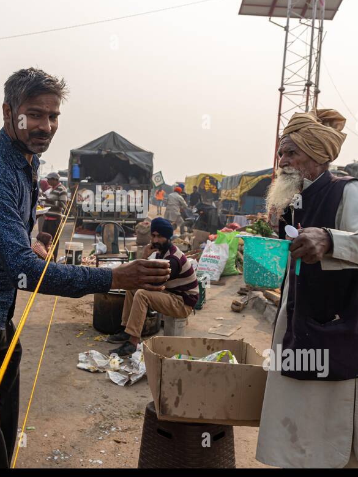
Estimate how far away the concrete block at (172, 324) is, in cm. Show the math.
Opposite edges: (160, 320), (187, 320)
Physical size ~ 30.4 cm
Size in the image = 187 - 160 = 27 px
Focal length ~ 450 px
Distance from the camera = focal length * physical size / size in the image = 450 * 30.4 / 27 = 506.7 cm
